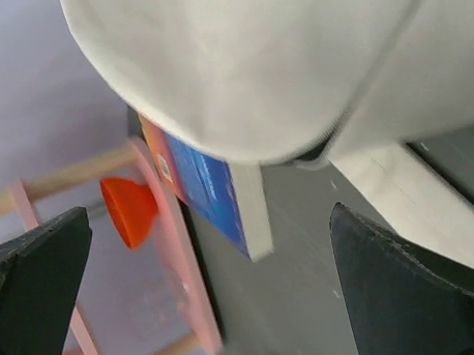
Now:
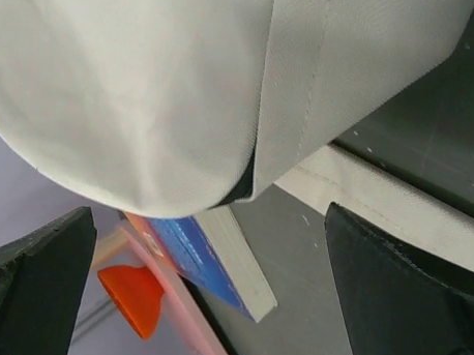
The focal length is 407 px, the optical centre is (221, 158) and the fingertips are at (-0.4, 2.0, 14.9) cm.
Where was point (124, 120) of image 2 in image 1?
[204, 58]
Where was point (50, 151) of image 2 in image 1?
[121, 66]
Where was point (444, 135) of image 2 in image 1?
out of view
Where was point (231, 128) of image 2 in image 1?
[322, 102]
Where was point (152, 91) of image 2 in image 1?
[243, 41]
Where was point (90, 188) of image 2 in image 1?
[155, 111]
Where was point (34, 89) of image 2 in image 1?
[114, 0]
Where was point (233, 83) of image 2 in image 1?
[340, 63]
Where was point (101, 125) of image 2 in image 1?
[178, 56]
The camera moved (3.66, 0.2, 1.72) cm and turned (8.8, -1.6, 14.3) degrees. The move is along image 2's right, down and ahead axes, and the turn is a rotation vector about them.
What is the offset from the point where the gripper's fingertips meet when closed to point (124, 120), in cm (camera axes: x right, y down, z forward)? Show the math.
Same point in image 1: (204, 58)
Lens distortion: small
Without the rotation = (204, 58) rotated by (-8.8, 1.6, -14.3) degrees = (200, 127)
Parallax in x = 200 - 124 = 76 px
Pixels from centre = 200 - 221 = -21 px
Depth = (focal length * move right - pixels from centre * move ahead) / parallax = (407 * 3.66 - (-21) * 1.72) / 76 = (1489.62 - (-36.12)) / 76 = 1525.74 / 76 = 20.1 cm
Right of the camera = (x - centre x) * depth / focal length = (124 - 221) * 20.1 / 407 = -4.8 cm
Down from the camera = (y - centre y) * depth / focal length = (120 - 158) * 20.1 / 407 = -1.9 cm
From the fingertips = (right, down, depth) - fingertips = (-4.8, -1.9, 20.1) - (-0.4, 2.0, 14.9) = (-4.4, -3.9, 5.2) cm
Between the fingers? no
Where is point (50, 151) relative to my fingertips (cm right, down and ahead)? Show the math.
Same point in image 1: (121, 66)
Lens distortion: small
Without the rotation = (121, 66) rotated by (-8.8, 1.6, -14.3) degrees = (123, 155)
Parallax in x = 123 - 50 = 73 px
Pixels from centre = 123 - 221 = -98 px
Depth = (focal length * move right - pixels from centre * move ahead) / parallax = (407 * 3.66 - (-98) * 1.72) / 73 = (1489.62 - (-168.56)) / 73 = 1658.18 / 73 = 22.7 cm
Right of the camera = (x - centre x) * depth / focal length = (50 - 221) * 22.7 / 407 = -9.5 cm
Down from the camera = (y - centre y) * depth / focal length = (151 - 158) * 22.7 / 407 = -0.4 cm
From the fingertips = (right, down, depth) - fingertips = (-9.5, -0.4, 22.7) - (-0.4, 2.0, 14.9) = (-9.1, -2.4, 7.8) cm
Between the fingers? no
